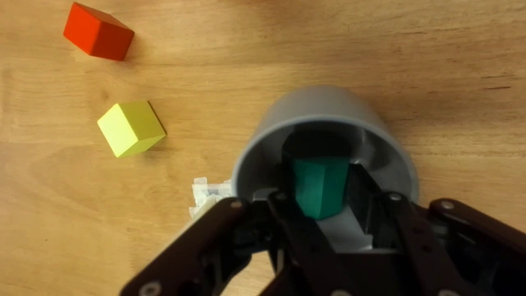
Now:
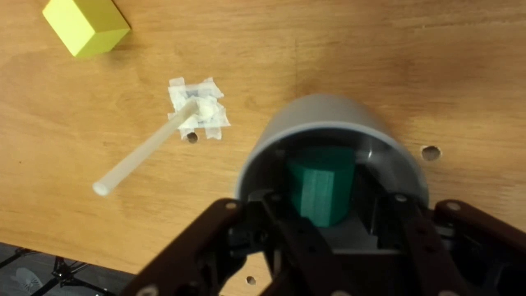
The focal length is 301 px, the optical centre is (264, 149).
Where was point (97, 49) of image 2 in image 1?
[136, 151]
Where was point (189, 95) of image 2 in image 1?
[210, 193]
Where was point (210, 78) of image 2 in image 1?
[230, 180]
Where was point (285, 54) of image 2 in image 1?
hidden
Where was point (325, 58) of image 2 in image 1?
hidden
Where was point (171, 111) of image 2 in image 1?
[193, 205]
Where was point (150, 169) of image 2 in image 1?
hidden
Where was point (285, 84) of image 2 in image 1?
hidden
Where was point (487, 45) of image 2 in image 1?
[470, 173]
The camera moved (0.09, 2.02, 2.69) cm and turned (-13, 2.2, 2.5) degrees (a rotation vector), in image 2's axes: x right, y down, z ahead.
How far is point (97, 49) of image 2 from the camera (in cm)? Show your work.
In image 1: (136, 151)
Lens distortion: small
Corrected for the turn = (136, 151) rotated by (13, -2.2, -2.5) degrees = (118, 87)
Parallax in y = 87 − 49 = 38 px
Pixels from centre = 87 − 149 = -62 px
Depth = (focal length × move down − pixels from centre × move ahead) / parallax = (301 × 2.02 − (-62) × 2.69) / 38 = (608.02 − (-166.78)) / 38 = 774.8 / 38 = 20.4 cm
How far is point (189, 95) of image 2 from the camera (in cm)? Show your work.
In image 1: (210, 193)
Lens distortion: small
Corrected for the turn = (210, 193) rotated by (13, -2.2, -2.5) degrees = (199, 127)
Parallax in y = 127 − 95 = 32 px
Pixels from centre = 127 − 149 = -22 px
Depth = (focal length × move down − pixels from centre × move ahead) / parallax = (301 × 2.02 − (-22) × 2.69) / 32 = (608.02 − (-59.18)) / 32 = 667.2 / 32 = 20.9 cm
